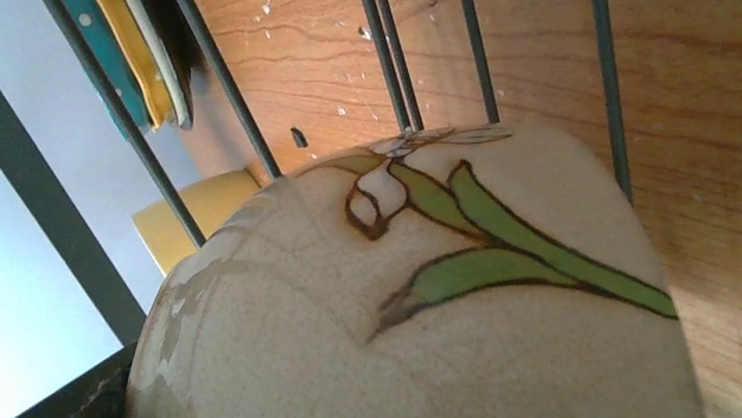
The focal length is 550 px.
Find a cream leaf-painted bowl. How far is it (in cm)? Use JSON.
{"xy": [430, 326], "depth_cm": 6.2}
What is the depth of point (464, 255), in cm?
6.9
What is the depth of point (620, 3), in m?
0.100
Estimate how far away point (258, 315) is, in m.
0.069
